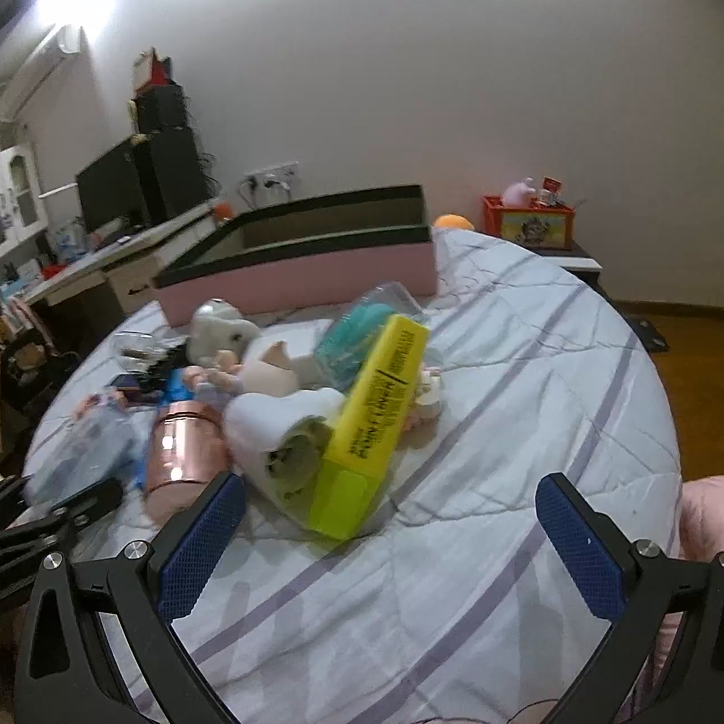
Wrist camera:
distance from the orange crate at (534, 226) to the yellow highlighter-shaped box at (368, 429) is roughly 121 centimetres
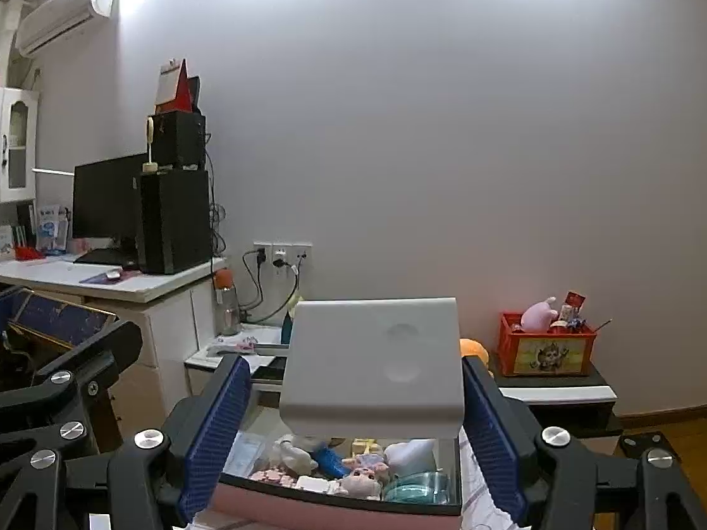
distance from the white charger block at (368, 367) to the red box at (523, 353) is roughly 124 centimetres
